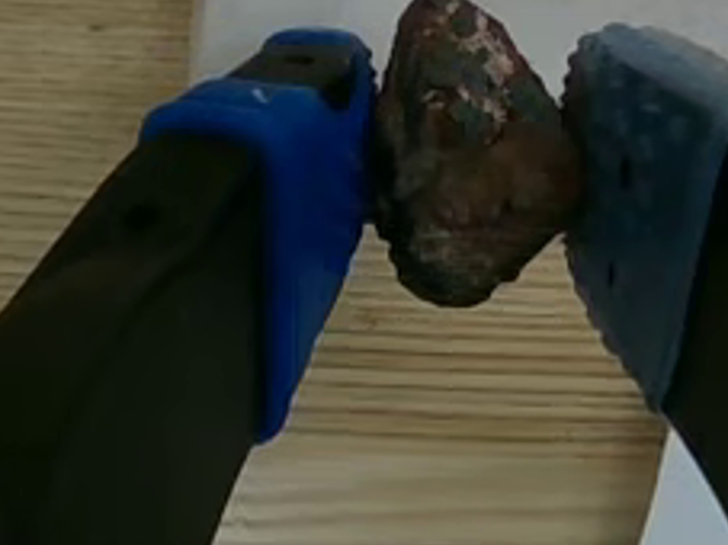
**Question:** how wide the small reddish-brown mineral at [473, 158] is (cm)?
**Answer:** 2.1 centimeters.

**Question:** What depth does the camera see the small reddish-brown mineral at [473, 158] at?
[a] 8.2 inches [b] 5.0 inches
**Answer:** b

